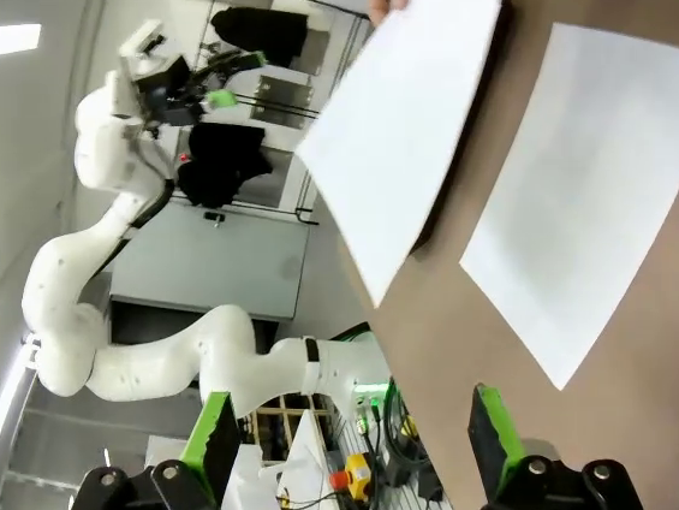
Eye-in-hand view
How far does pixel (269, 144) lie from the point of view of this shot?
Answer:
449.9cm
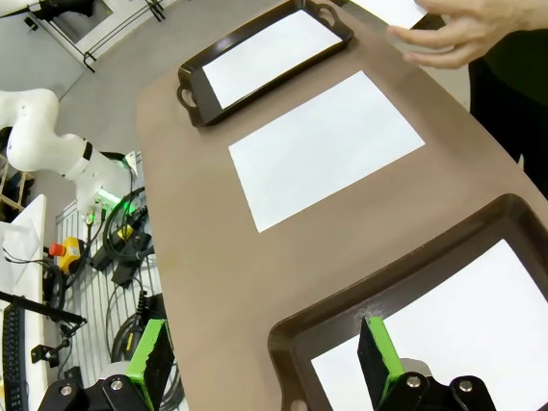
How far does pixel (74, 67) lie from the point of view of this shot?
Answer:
395.6cm
